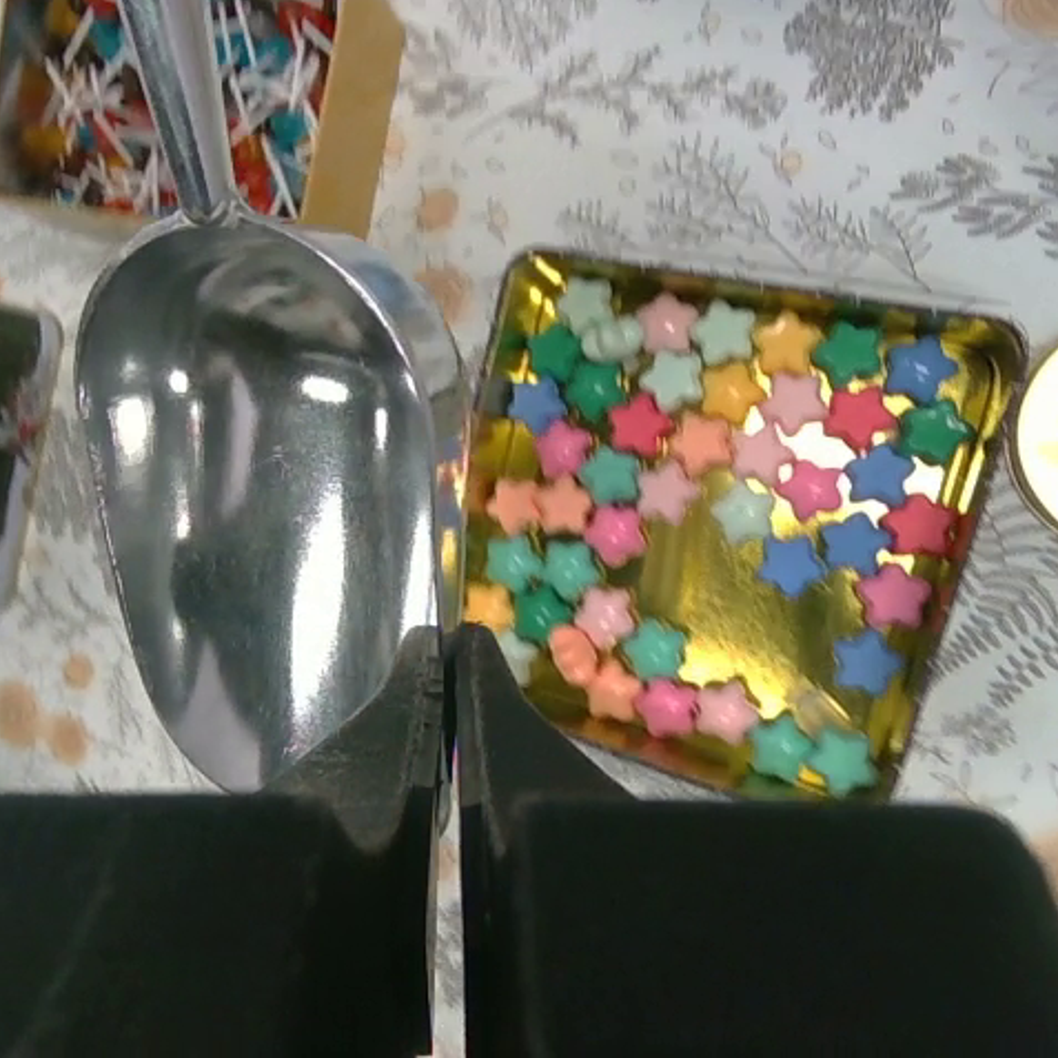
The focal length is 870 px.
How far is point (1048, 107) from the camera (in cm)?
29.6
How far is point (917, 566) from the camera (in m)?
0.300
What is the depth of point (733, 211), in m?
0.335
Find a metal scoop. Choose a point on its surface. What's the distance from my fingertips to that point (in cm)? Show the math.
Where the fingertips would meet: pixel (454, 647), depth ~ 14.9 cm
Metal scoop: pixel (276, 402), depth ~ 14.0 cm
Forward = object depth - fingertip depth = 14.0 - 14.9 = -0.9 cm
Right of the fingertips ~ -2.8 cm
Down from the fingertips ~ -4.0 cm
Straight-line distance = sqrt(forward**2 + right**2 + down**2) = sqrt((-0.9)**2 + (-2.8)**2 + (-4.0)**2) = 5.0 cm
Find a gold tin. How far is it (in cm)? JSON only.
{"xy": [695, 582], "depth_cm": 33.5}
